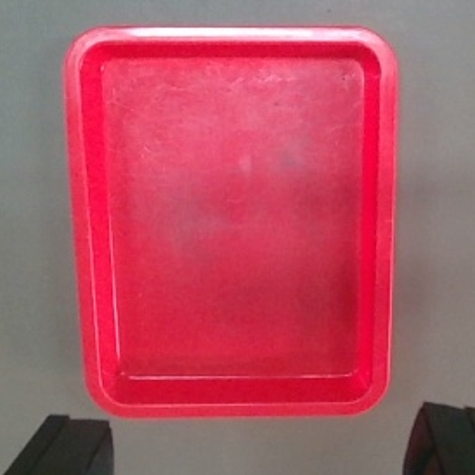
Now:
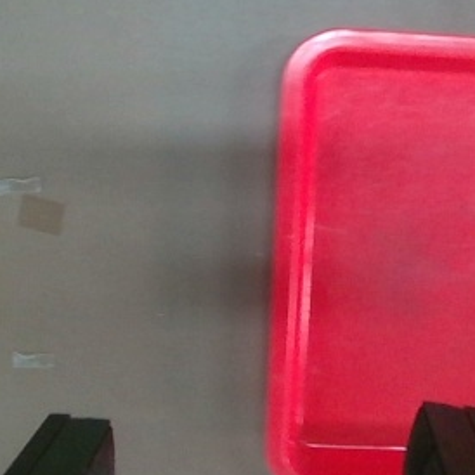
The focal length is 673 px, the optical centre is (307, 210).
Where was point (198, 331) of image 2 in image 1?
[27, 285]
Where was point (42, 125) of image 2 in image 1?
out of view
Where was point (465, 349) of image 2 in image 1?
[251, 289]
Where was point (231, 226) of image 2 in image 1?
[45, 194]
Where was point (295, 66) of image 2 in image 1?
[75, 59]
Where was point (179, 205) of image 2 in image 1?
[0, 179]
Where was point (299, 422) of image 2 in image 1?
[117, 358]
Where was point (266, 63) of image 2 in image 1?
[58, 59]
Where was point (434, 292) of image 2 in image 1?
[218, 241]
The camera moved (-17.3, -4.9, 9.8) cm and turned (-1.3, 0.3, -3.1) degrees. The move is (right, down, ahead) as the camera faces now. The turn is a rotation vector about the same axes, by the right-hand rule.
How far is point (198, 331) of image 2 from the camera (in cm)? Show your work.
Match in image 1: (27, 285)
Lens distortion: small
Without the rotation = (27, 285) rotated by (1.3, -0.3, 3.1) degrees = (20, 254)
Disparity in x = 20 - 198 = -178 px
Pixels from centre = 20 - 307 = -287 px
Depth = (focal length × move right - pixels from centre × move ahead) / disparity = (673 × (-17.3) - (-287) × 9.8) / (-178) = (-11642.9 - (-2812.6)) / (-178) = -8830.3 / (-178) = 49.6 cm
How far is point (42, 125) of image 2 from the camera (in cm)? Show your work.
Match in image 1: out of view, so can't triangulate
Estimated depth ≈ 45.2 cm
